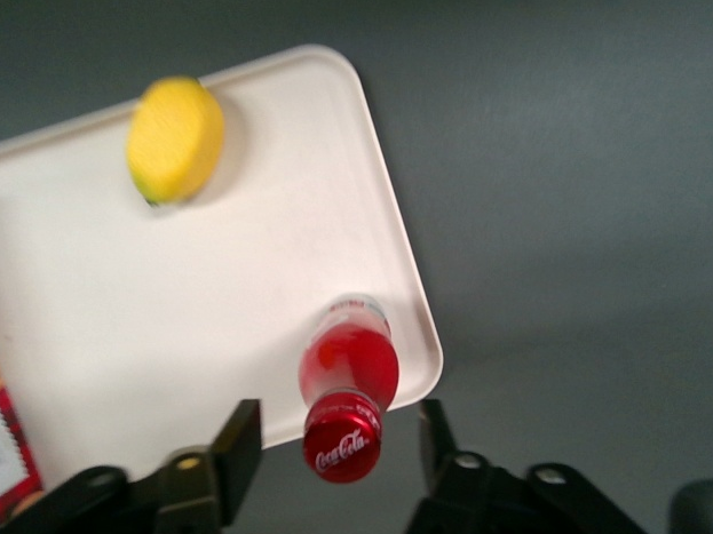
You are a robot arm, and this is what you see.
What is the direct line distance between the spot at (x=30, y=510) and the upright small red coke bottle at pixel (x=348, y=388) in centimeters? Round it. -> 10
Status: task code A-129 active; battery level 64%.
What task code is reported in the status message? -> A-129
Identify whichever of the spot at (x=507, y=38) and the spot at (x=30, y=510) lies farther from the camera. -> spot at (x=507, y=38)
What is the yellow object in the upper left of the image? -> A lemon
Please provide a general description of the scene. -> A white tray with rounded corners rests on a dark grey surface, with a lemon near its upper edge and a red-capped Coca-Cola bottle near its lower right corner. Part of a red package is visible at the left edge, and two black gripper fingers extend into view from the bottom.
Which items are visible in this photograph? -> The photograph shows a lemon, a Coca-Cola bottle, a white tray, part of a red package and black gripper fingers on a dark grey surface.
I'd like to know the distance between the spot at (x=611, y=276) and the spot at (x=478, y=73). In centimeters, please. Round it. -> 18
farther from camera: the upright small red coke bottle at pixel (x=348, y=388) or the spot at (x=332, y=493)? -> spot at (x=332, y=493)
